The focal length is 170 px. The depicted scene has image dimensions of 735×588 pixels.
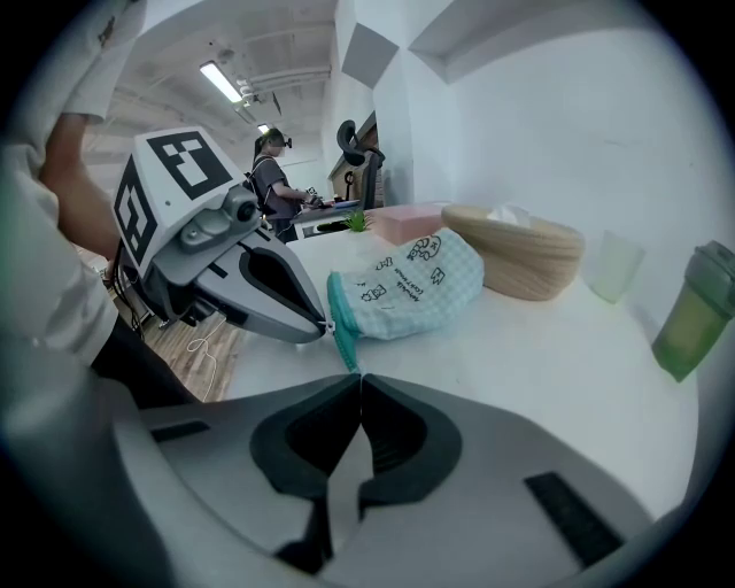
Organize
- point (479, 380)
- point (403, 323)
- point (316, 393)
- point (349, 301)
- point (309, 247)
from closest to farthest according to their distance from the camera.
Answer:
point (316, 393) → point (479, 380) → point (403, 323) → point (349, 301) → point (309, 247)

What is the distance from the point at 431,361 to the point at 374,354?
0.049 m

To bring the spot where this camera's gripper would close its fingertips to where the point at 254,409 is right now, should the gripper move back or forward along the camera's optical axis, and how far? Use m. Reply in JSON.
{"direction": "back", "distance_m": 0.056}

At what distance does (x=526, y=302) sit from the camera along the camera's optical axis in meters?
0.171

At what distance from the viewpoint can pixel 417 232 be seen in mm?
352

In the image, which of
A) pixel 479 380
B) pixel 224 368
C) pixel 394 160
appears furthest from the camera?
pixel 224 368

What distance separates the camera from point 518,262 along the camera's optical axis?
15.8cm

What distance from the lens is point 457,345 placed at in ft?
0.468

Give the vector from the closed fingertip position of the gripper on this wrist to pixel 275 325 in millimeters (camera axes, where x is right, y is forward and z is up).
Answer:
(-60, 11, 27)

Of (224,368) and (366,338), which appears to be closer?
(366,338)

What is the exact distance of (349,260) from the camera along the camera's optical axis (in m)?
0.331

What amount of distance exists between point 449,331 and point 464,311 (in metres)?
0.038

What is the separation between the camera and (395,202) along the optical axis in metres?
0.810

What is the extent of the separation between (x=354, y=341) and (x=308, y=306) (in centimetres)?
5.3

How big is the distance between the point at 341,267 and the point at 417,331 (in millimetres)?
197

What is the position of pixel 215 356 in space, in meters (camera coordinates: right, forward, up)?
(-1.239, 1.104, -0.546)

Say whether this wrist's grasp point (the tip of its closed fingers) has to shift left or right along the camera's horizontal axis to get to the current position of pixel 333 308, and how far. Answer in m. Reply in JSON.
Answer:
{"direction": "left", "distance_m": 0.027}

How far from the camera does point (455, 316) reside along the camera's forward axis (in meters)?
0.171

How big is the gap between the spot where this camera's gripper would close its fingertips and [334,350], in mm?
54

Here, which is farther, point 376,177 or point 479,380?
point 376,177

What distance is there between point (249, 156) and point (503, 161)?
5.309 m

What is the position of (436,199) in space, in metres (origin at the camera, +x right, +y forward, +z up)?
(0.297, 0.648, 0.382)

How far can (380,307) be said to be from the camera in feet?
0.573

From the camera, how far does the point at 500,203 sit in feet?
1.449

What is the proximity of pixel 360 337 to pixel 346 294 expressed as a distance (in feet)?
0.188

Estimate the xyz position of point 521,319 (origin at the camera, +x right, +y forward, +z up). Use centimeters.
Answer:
(17.2, 15.2, -3.3)
